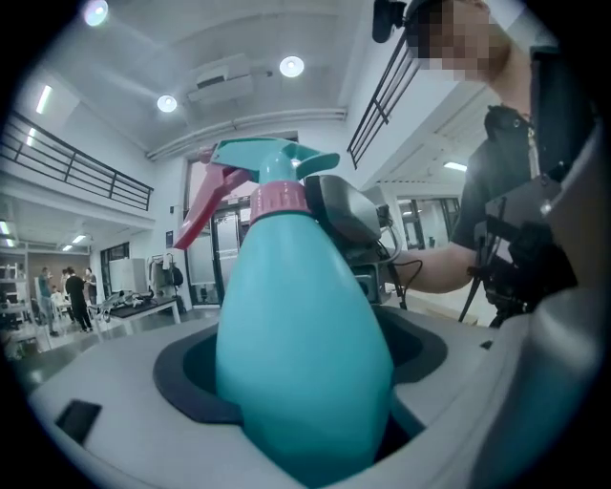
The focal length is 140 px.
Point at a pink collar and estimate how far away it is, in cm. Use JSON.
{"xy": [278, 200], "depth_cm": 8.0}
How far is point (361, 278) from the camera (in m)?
0.13
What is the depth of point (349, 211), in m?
0.10
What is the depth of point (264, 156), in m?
0.12
